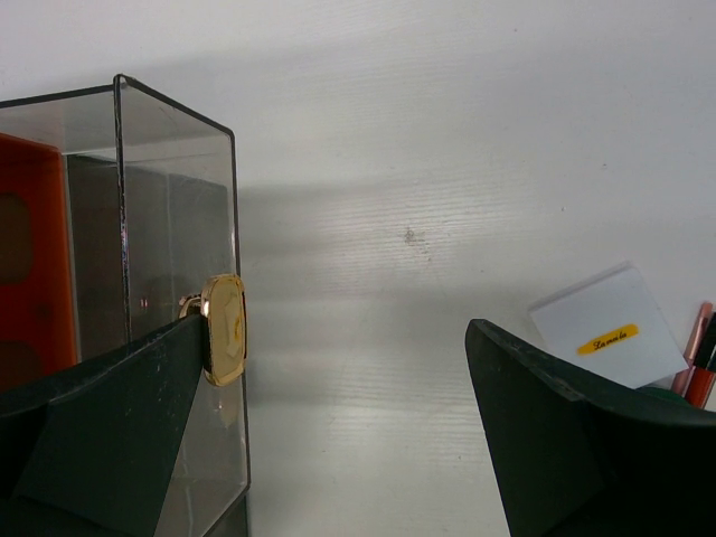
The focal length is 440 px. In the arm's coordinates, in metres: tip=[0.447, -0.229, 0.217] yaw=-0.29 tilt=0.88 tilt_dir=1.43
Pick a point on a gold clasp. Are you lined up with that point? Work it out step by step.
Gold clasp: pixel (224, 330)
Spot straight below the gripper: (393, 293)
Offset right in the picture ≈ -0.039 m
Offset up in the picture ≈ -0.002 m
Picture right, in the arm's axes = (cos(yaw), sin(yaw)) = (cos(-0.29), sin(-0.29)) = (0.958, -0.286)
Picture up, in the arm's axes = (-sin(yaw), cos(yaw)) = (0.286, 0.958)
Move = offset right × picture right + offset up × picture up = -0.039 × (0.958, -0.286) + (-0.002) × (0.286, 0.958) = (-0.038, 0.009) m
New position = tip + move = (0.447, -0.229) + (-0.038, 0.009) = (0.409, -0.220) m
Distance to move = √((-0.038)² + 0.009²) = 0.039 m
Lined up (within 0.02 m)? 0.039 ≥ 0.02, so no
